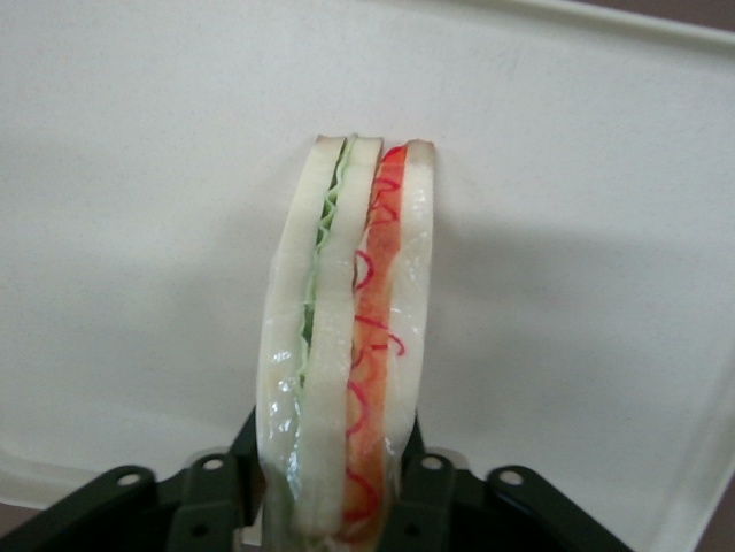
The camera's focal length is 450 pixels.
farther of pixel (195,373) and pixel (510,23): pixel (195,373)
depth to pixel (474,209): 18.7 cm
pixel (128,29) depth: 17.1 cm
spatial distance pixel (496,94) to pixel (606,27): 4.5 cm
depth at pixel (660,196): 18.2 cm
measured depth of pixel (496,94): 17.3 cm
